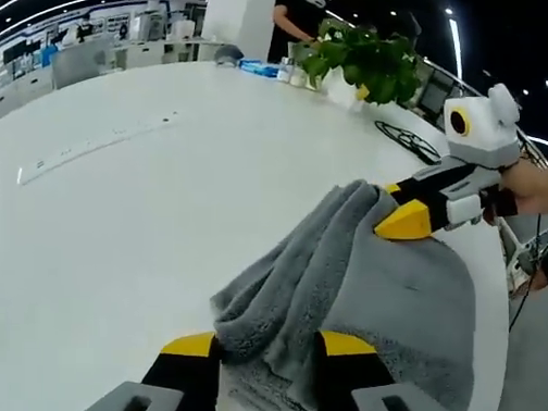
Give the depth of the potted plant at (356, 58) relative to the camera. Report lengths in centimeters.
48.7
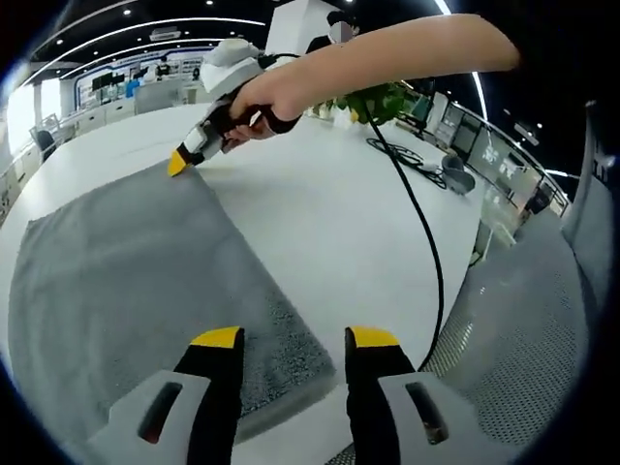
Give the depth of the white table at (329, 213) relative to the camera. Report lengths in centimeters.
26.0
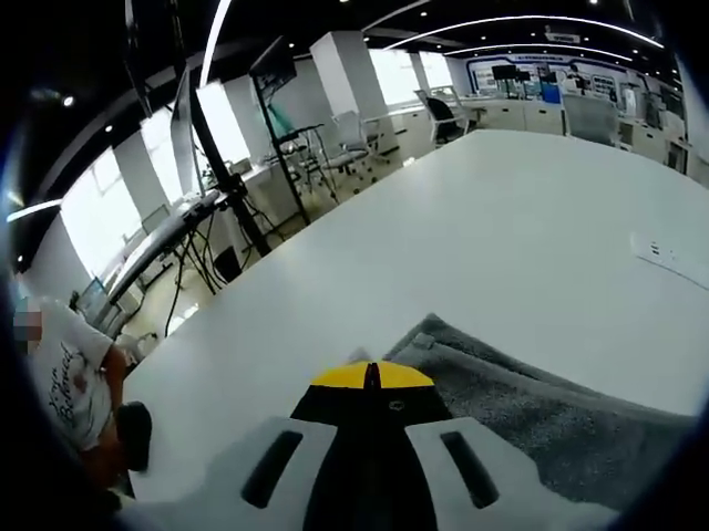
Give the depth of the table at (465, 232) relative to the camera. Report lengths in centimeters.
24.3
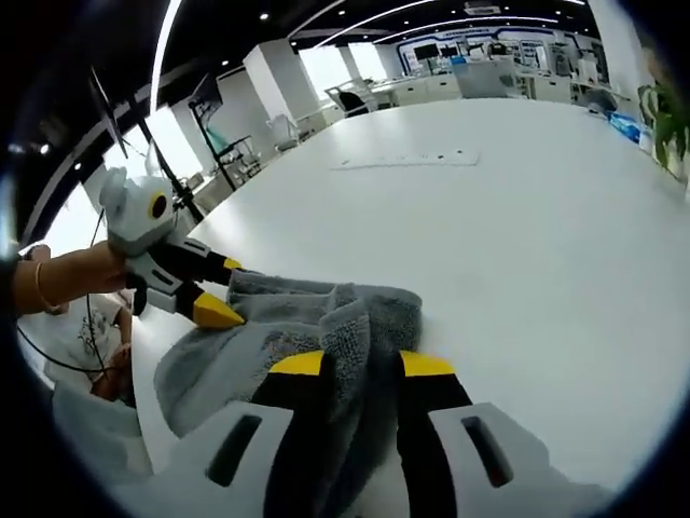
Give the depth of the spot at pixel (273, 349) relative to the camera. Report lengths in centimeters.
14.2
